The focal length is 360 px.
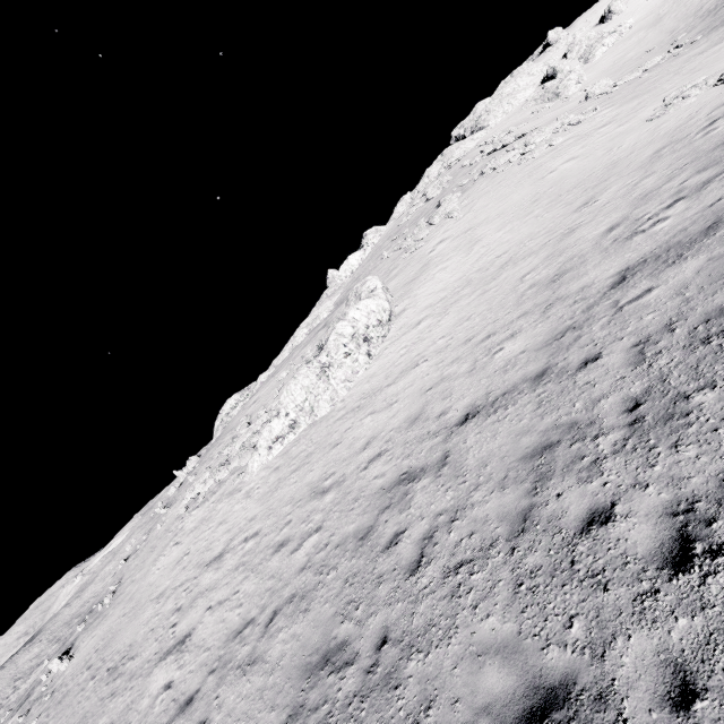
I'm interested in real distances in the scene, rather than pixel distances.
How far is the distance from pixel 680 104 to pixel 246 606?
29904 mm

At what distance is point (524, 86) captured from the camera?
70.7 metres

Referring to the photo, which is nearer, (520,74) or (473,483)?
(473,483)

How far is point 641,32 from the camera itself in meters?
54.1

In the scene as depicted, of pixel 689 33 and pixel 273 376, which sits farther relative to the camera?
pixel 689 33

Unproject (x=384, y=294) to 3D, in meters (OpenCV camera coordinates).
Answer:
(1.34, -4.09, 21.98)

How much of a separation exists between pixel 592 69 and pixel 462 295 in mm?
63115

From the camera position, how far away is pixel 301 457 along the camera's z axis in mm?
15930

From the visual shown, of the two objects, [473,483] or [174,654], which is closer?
[473,483]

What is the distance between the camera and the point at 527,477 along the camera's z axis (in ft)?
21.5

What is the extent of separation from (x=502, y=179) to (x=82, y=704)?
3693 cm

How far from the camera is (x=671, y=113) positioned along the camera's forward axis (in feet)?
62.8

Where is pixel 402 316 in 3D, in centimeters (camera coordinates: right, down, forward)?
(233, -265, 2097)

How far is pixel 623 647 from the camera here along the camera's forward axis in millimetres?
3760

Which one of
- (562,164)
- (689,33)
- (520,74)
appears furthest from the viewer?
(520,74)

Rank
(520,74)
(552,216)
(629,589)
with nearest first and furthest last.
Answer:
1. (629,589)
2. (552,216)
3. (520,74)

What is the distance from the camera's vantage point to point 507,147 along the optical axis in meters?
36.0

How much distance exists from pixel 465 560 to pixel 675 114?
25010mm

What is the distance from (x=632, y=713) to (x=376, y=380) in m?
13.9

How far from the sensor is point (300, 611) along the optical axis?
8266 millimetres

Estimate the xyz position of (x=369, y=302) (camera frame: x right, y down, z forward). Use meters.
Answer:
(0.40, -3.20, 19.52)

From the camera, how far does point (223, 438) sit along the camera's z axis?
90.5 ft

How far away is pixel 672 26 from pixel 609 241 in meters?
61.5
